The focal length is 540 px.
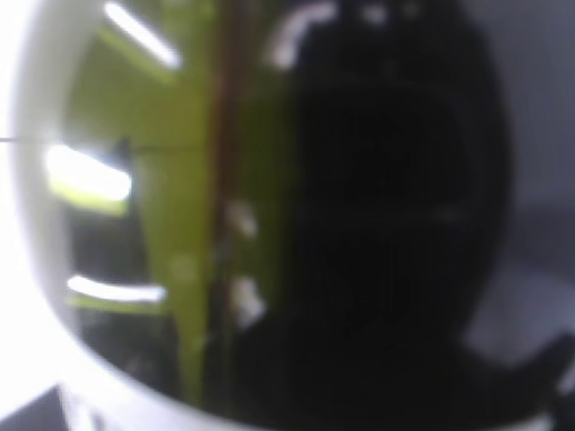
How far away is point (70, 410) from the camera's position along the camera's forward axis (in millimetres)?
83

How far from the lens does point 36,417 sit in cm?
7.9

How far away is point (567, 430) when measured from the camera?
0.242ft

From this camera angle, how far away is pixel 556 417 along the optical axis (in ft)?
0.257

